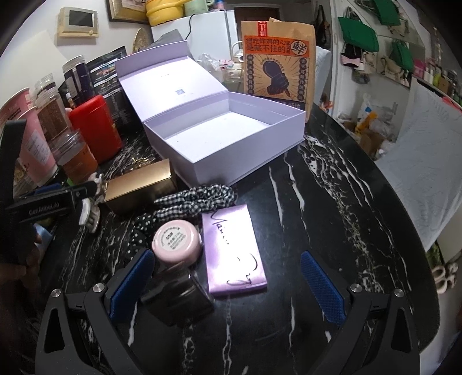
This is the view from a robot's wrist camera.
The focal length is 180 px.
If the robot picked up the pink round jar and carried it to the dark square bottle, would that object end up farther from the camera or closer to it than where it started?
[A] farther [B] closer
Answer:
B
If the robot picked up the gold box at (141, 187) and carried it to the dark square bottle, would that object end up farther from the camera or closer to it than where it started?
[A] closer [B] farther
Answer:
A
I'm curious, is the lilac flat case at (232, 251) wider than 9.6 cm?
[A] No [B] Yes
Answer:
A
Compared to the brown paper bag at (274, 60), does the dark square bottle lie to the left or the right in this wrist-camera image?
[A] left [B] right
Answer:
A
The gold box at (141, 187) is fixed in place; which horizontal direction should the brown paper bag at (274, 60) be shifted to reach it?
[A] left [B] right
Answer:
A
